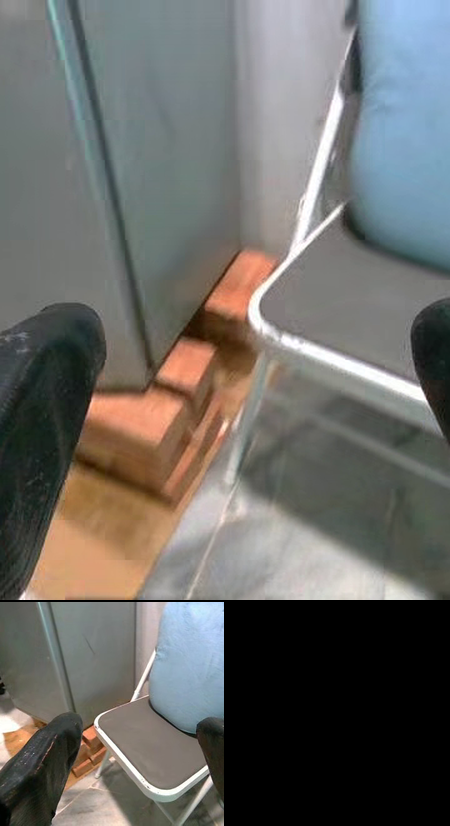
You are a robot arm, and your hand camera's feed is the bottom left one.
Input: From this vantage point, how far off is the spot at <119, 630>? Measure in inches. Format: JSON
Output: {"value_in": 33.1}
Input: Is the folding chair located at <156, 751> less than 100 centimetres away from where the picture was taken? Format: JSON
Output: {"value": true}
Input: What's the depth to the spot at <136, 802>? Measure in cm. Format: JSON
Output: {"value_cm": 87.1}
